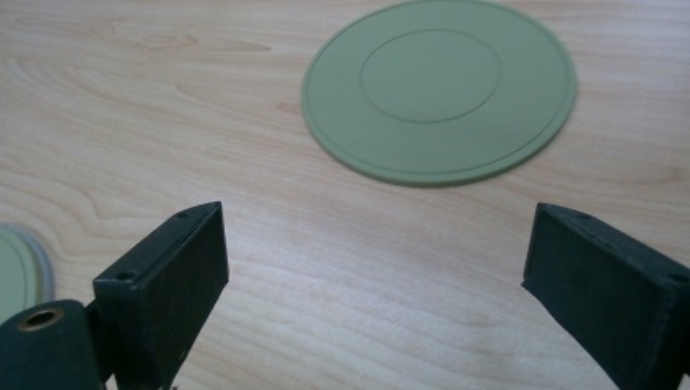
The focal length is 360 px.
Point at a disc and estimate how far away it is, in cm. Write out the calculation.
Pixel: (440, 86)
Endpoints: (303, 92), (575, 92)
Size in pixels = 575 - 303 = 272 px
Physical size ~ 15.5 cm
Depth = focal length * physical size / size in pixels = 360 * 15.5 / 272 = 20.5 cm
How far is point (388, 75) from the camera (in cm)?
22.1
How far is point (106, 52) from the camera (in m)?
0.31
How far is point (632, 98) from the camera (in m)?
0.18
